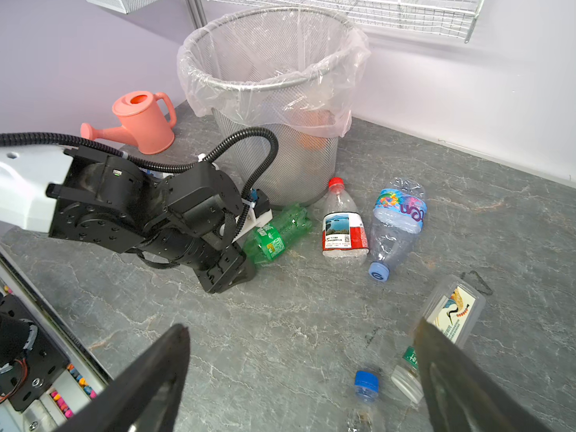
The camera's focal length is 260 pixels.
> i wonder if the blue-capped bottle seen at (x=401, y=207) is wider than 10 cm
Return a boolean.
False
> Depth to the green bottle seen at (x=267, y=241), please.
~43.7 cm
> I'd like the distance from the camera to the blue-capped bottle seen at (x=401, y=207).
~48.3 cm
